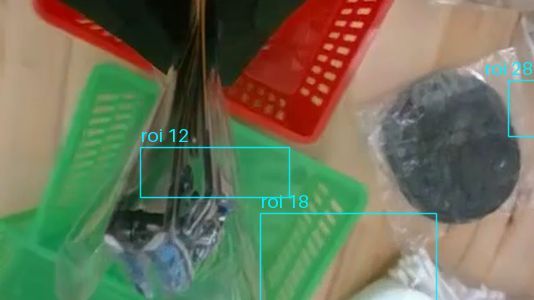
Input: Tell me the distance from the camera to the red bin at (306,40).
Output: The range from the camera to the red bin at (306,40) is 23.6 centimetres.
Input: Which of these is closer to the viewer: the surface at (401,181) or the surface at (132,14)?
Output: For the surface at (401,181) versus the surface at (132,14), closer to the camera is the surface at (132,14).
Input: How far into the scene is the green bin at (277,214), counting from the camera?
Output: The distance from the camera to the green bin at (277,214) comes out to 26.5 centimetres.
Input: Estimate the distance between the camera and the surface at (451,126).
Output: From where the picture was taken, the surface at (451,126) is about 24.1 centimetres away.
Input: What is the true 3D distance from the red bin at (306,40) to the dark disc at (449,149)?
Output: Measured point to point, the red bin at (306,40) and the dark disc at (449,149) are 10.8 centimetres apart.
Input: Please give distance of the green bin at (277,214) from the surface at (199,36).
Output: The estimated distance from the surface at (199,36) to the green bin at (277,214) is 19.2 centimetres.
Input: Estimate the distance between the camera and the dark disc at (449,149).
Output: The picture puts the dark disc at (449,149) at a depth of 24.4 centimetres.
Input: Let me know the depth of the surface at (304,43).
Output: Judging by eye, the surface at (304,43) is 23.6 centimetres from the camera.
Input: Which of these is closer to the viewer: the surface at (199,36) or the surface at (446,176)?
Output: Between the surface at (199,36) and the surface at (446,176), the lens is nearest to the surface at (199,36).
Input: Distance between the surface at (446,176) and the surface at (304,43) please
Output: Measured point to point, the surface at (446,176) and the surface at (304,43) are 11.9 centimetres apart.
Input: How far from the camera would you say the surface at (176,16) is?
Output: In this image, the depth of the surface at (176,16) is roughly 7.3 centimetres.
